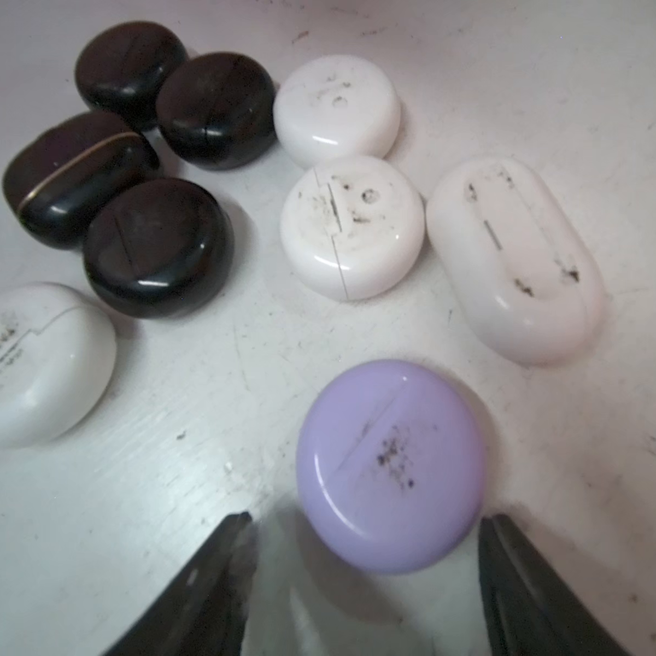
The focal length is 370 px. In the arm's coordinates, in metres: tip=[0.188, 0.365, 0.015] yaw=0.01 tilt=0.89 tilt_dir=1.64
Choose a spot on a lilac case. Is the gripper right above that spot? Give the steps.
Lilac case: at (392, 466)
Going straight down, the gripper lands at: (375, 537)
Error right in the image ≈ 0.005 m
Error up in the image ≈ 0.015 m
Image right, in the arm's axes = (cos(yaw), sin(yaw)) = (cos(0.01), sin(0.01)) = (1.000, 0.010)
Image up, in the arm's axes = (-sin(yaw), cos(yaw)) = (-0.010, 1.000)
Move = error right * image right + error up * image up = 0.005 * (1.000, 0.010) + 0.015 * (-0.010, 1.000) = (0.005, 0.015) m
Target = tip + move = (0.188, 0.365) + (0.005, 0.015) = (0.193, 0.380) m
Length of the move = sqrt(0.005^2 + 0.015^2) = 0.016 m
Lined up (within 0.02 m)? 0.016 < 0.02, so yes
